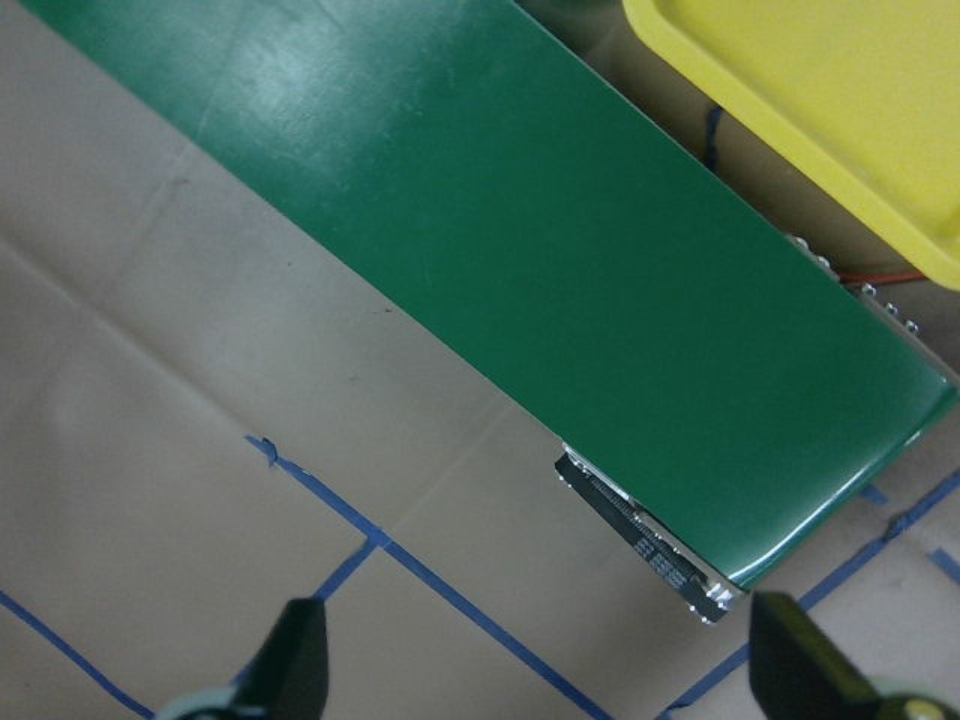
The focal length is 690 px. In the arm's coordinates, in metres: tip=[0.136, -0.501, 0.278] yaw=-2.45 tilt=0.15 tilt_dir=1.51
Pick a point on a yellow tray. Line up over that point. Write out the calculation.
Yellow tray: at (848, 83)
Spot straight below the gripper: (549, 392)
Error right in the image ≈ 0.158 m
Error up in the image ≈ 0.158 m
Image right, in the arm's axes = (cos(yaw), sin(yaw)) = (cos(-2.45), sin(-2.45)) = (-0.770, -0.638)
Image up, in the arm's axes = (-sin(yaw), cos(yaw)) = (0.638, -0.770)
Move = error right × image right + error up × image up = 0.158 × (-0.770, -0.638) + 0.158 × (0.638, -0.770) = (-0.021, -0.222) m
New position = tip + move = (0.136, -0.501) + (-0.021, -0.222) = (0.115, -0.723) m
Length of the move = √((-0.021)² + (-0.222)²) = 0.223 m
Lined up before the move (within 0.02 m)? 0.223 ≥ 0.02, so no
